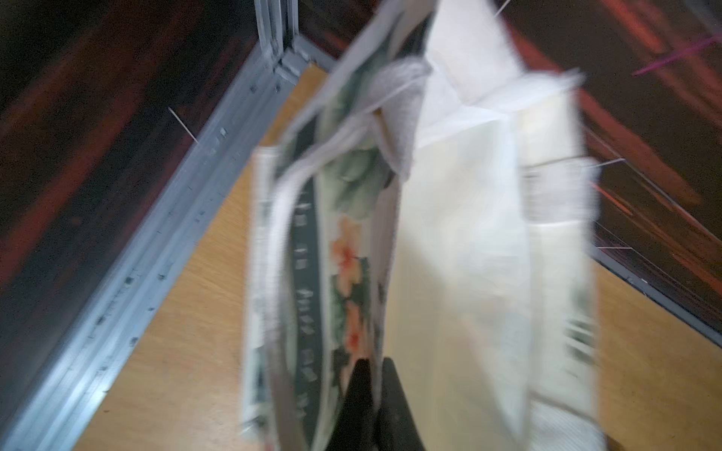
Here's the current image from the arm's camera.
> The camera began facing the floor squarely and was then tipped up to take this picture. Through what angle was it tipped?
17°
